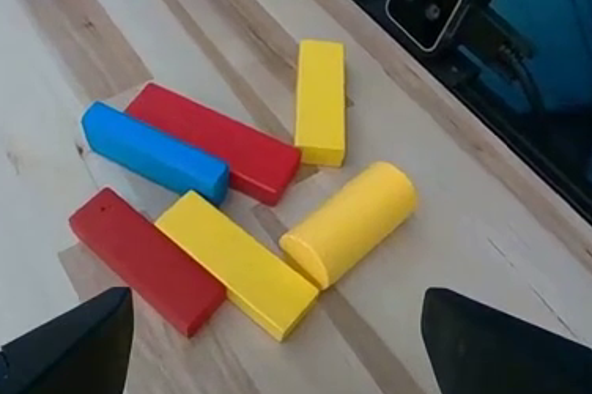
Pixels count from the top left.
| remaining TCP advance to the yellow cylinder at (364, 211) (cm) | 11 |
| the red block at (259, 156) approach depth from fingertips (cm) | 15 |
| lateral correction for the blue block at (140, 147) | left |
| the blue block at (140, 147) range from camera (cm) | 24 |
